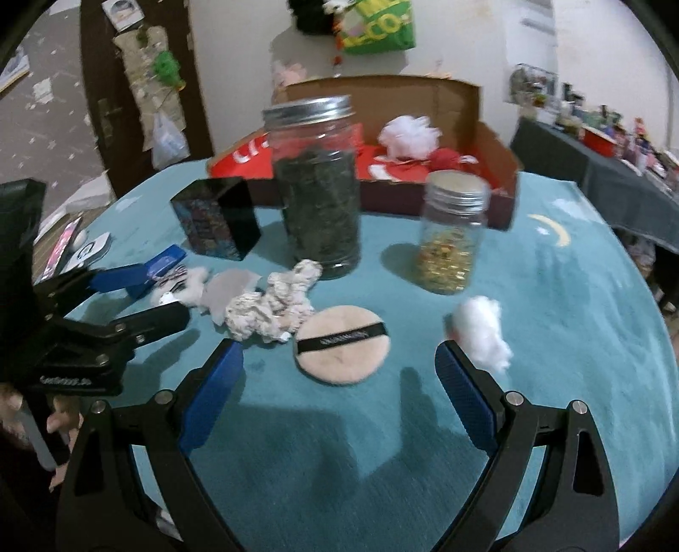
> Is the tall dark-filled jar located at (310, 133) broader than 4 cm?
yes
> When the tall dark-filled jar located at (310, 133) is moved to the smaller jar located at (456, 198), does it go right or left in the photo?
right
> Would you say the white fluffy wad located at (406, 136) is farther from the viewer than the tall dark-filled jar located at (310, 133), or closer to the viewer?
farther
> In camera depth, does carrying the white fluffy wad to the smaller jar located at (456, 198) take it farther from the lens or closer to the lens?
closer
